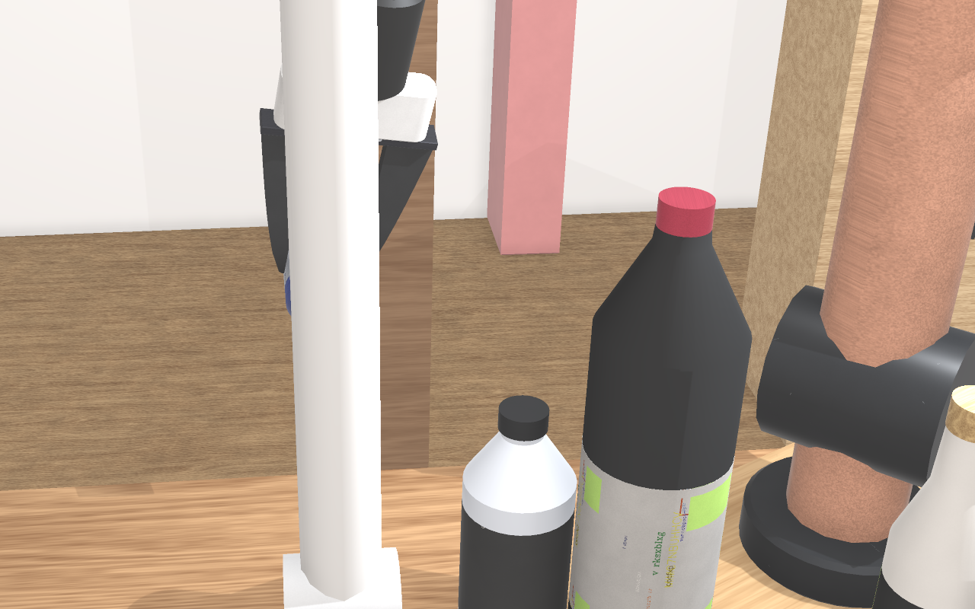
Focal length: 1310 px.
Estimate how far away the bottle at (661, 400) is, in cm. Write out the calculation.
Actual size ≈ 8.5 cm
Endpoints: (586, 394), (741, 407)
Size in the image = √((741 - 586)² + (407 - 394)²) = 156 px
Distance = focal length × actual size / size in the image = 1310 × 8.5 / 156 = 71.4 cm
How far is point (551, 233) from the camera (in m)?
3.374
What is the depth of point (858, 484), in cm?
85.8
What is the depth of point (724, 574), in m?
0.899
